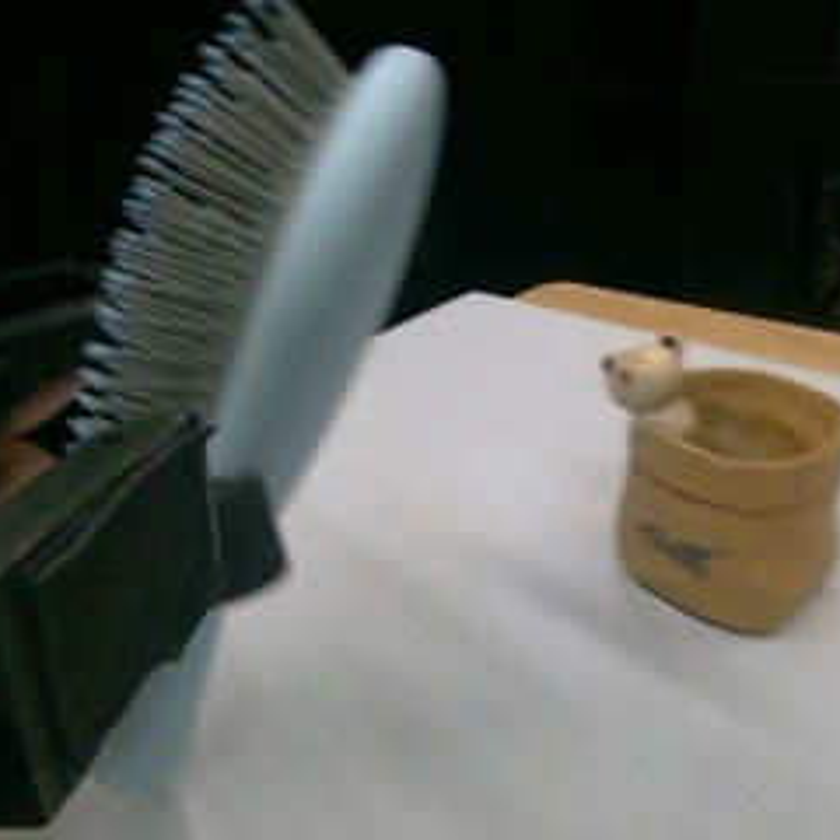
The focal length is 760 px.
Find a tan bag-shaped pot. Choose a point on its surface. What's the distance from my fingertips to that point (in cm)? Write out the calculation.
Where the fingertips would meet: at (559, 464), depth ≈ 11.2 cm
Tan bag-shaped pot: at (733, 488), depth ≈ 25.3 cm
Forward = object depth − fingertip depth = 25.3 − 11.2 = 14.1 cm
Right of the fingertips ≈ 6.9 cm
Down from the fingertips ≈ 1.6 cm
Distance = √(forward² + right² + down²) = √(14.1² + 6.9² + 1.6²) = 15.8 cm
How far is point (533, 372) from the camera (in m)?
0.512
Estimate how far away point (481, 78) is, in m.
1.428
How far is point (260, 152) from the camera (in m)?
0.127
